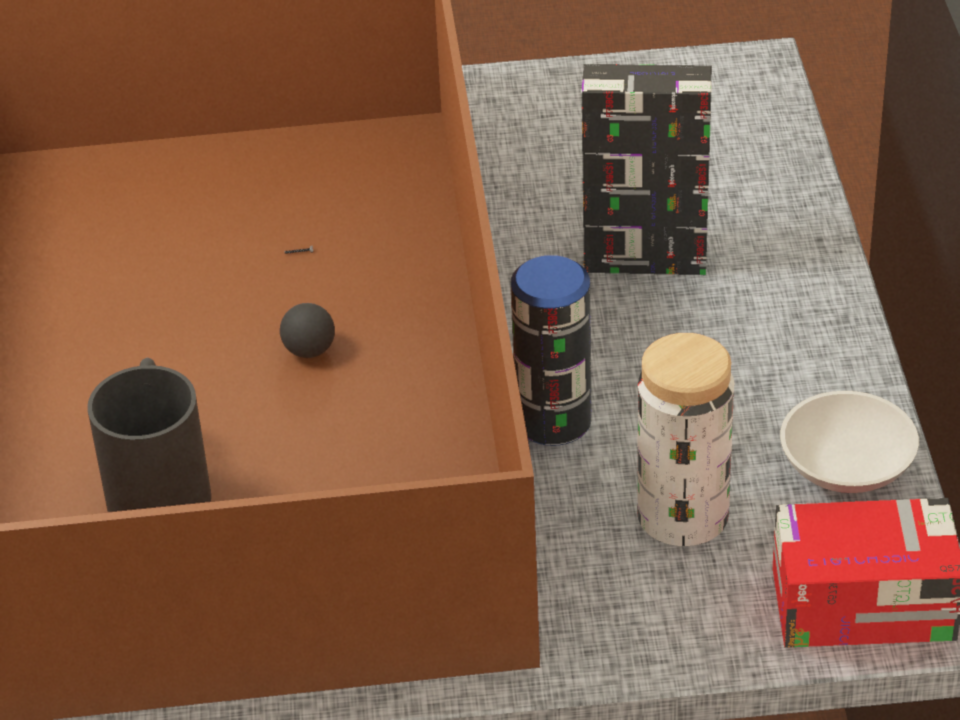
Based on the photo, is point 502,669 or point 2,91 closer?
point 502,669

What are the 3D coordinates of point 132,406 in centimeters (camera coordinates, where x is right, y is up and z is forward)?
(-23.4, -3.1, 166.3)

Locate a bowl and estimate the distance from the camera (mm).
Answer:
[849, 441], 1696 mm

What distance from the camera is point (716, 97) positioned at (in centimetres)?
200.5

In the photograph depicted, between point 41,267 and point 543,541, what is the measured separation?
479mm

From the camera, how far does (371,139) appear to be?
197.6cm

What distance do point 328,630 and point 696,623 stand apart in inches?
9.50

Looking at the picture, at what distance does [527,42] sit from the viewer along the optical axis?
3.507 metres

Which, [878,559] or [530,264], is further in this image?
[530,264]

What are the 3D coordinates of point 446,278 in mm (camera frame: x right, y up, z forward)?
(-25, 61, 1844)

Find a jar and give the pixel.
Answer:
[684,439]

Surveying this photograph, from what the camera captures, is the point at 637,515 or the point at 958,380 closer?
the point at 637,515

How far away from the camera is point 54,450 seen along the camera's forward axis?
172.1 centimetres

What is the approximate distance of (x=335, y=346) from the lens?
179.1 cm

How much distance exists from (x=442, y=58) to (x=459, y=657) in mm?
547

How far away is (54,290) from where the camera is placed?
6.071ft

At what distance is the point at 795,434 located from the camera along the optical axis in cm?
168.9

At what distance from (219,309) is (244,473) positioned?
0.177 meters

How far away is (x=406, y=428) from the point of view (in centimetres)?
172.4
